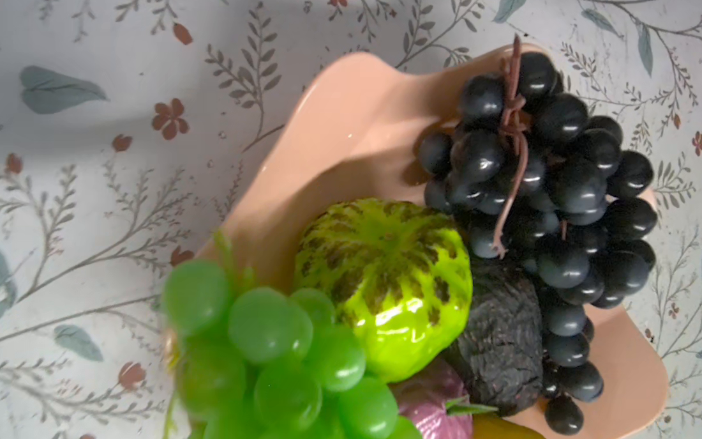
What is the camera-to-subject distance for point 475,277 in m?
0.196

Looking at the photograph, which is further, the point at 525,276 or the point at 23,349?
the point at 525,276

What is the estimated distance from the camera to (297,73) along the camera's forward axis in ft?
0.711

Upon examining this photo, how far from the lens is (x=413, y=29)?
9.81 inches

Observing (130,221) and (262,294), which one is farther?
(130,221)

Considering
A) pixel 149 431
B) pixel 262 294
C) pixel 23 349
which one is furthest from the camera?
pixel 149 431

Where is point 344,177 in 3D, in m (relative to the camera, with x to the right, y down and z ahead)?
(-0.004, -0.018, 0.199)

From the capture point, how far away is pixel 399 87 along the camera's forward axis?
184 millimetres

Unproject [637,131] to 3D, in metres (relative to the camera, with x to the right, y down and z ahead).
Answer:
(0.205, -0.059, 0.342)

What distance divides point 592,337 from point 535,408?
0.145 ft

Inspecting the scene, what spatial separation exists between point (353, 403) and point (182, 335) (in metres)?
0.055

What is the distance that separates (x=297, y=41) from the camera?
8.52 inches

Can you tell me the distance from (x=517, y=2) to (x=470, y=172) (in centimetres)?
17.1

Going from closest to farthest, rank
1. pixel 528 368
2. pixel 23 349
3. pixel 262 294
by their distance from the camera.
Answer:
pixel 262 294, pixel 23 349, pixel 528 368

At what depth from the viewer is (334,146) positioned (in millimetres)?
184

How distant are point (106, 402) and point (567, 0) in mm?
350

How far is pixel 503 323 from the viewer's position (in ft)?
0.656

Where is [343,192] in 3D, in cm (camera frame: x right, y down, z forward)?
(-0.5, -1.1, 20.1)

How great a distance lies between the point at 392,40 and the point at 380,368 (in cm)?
16.7

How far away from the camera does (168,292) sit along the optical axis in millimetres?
106

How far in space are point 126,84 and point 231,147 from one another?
52 mm

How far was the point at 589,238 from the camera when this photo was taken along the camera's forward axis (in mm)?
192
